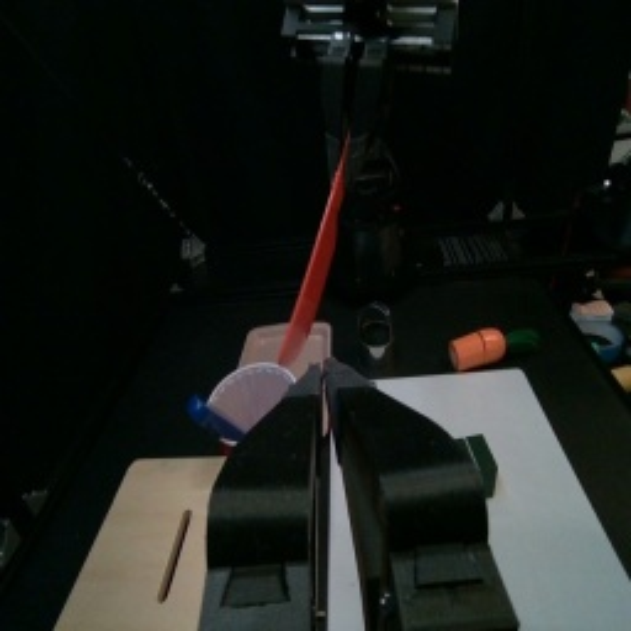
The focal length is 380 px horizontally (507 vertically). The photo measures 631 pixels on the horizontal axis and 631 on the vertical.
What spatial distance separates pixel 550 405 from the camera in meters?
0.393

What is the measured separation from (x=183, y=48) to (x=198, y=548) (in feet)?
1.859

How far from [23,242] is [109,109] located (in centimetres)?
20.8

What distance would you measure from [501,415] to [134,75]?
0.608 meters

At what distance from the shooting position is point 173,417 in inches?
17.41

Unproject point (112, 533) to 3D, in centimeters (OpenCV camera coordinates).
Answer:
(-13.2, 10.4, 24.1)

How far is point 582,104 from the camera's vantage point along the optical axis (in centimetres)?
60.1

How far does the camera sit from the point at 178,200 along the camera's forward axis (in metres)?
0.668

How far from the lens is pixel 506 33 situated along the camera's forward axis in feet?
1.852

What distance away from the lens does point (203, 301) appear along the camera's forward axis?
61.5 cm

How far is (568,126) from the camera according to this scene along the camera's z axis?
617mm

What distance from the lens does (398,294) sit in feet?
1.870

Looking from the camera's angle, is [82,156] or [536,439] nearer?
[536,439]

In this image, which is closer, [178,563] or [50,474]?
[178,563]

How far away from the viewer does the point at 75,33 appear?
1.509 ft

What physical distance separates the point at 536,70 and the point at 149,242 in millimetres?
636

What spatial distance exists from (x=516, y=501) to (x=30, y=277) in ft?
1.604

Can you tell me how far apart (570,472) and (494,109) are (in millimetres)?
455

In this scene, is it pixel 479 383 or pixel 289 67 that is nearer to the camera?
pixel 479 383

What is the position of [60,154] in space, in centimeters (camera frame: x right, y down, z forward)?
(-29.2, -13.9, 42.6)

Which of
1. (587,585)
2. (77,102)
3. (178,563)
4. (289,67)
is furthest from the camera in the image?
(289,67)

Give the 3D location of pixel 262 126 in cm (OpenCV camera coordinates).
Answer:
(-9.2, -23.7, 63.2)

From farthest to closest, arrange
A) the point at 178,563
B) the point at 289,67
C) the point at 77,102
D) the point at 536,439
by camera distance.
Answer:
the point at 289,67 > the point at 77,102 > the point at 536,439 > the point at 178,563
